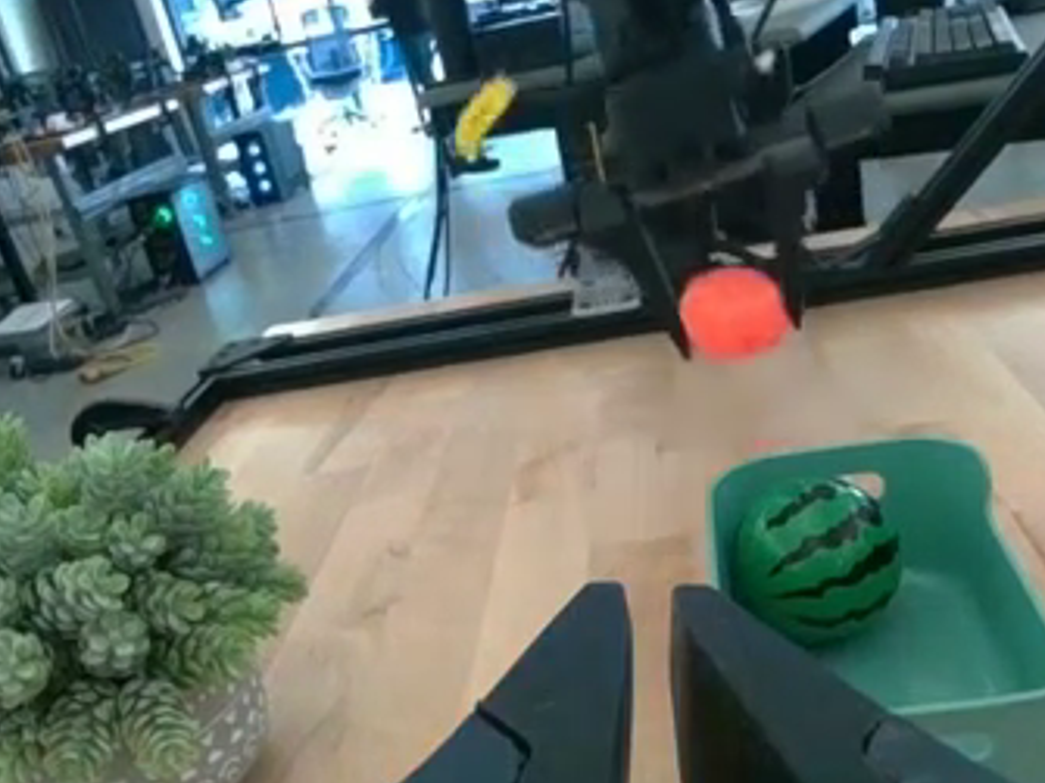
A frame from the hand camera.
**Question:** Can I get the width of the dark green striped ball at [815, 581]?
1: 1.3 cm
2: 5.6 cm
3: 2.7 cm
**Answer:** 2: 5.6 cm

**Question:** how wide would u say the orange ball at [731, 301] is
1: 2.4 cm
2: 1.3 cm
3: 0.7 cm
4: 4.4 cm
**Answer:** 4: 4.4 cm

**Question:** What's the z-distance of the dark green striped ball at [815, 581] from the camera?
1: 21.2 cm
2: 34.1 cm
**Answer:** 2: 34.1 cm

